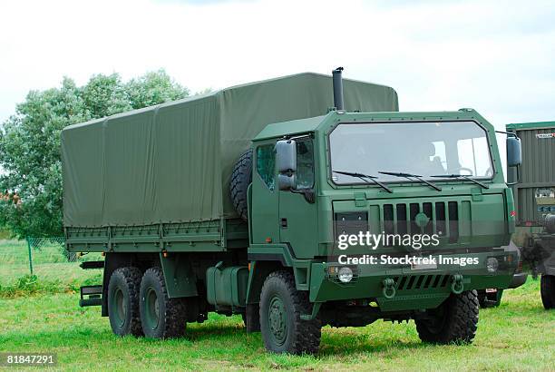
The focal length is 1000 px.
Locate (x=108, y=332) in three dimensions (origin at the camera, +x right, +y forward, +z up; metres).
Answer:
(-2.87, 16.91, -2.48)

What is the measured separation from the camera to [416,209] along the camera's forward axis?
36.2ft

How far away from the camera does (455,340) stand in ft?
40.7

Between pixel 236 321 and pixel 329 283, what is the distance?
276 inches

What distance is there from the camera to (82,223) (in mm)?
17609

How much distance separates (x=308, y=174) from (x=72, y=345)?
222 inches

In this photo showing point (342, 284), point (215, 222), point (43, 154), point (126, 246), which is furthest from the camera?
point (43, 154)

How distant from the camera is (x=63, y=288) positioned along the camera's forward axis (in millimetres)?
26375

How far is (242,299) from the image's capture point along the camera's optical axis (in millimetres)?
12758

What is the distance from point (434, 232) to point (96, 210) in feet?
25.2

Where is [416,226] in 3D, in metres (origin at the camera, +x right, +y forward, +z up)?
(1.54, 11.02, -0.45)

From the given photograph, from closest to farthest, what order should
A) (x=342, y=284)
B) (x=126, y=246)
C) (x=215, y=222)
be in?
(x=342, y=284) → (x=215, y=222) → (x=126, y=246)

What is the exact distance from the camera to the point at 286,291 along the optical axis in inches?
452

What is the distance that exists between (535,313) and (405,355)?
5643mm

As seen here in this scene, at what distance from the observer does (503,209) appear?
11453 mm

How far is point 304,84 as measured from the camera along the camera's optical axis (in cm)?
1327

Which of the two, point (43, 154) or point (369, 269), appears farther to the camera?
point (43, 154)

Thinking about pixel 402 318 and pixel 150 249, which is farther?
pixel 150 249

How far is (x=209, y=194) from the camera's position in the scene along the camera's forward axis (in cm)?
1333

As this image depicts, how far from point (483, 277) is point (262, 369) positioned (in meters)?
2.82

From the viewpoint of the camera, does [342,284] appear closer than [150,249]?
Yes

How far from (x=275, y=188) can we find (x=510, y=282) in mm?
2988

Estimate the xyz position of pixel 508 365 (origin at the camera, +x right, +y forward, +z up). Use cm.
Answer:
(234, 1011, -182)
